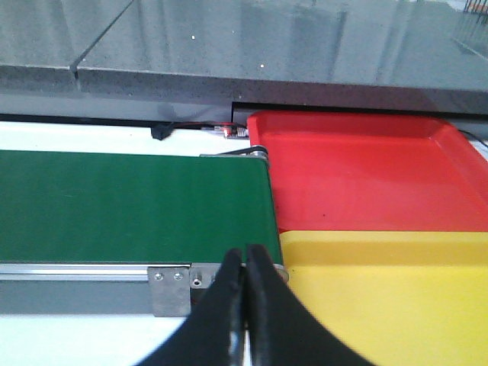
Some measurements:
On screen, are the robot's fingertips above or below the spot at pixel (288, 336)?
Above.

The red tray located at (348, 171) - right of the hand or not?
Yes.

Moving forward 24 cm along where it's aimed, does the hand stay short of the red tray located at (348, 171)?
Yes.

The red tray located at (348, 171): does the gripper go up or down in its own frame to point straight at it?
Down.

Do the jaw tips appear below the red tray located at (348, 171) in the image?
Yes.

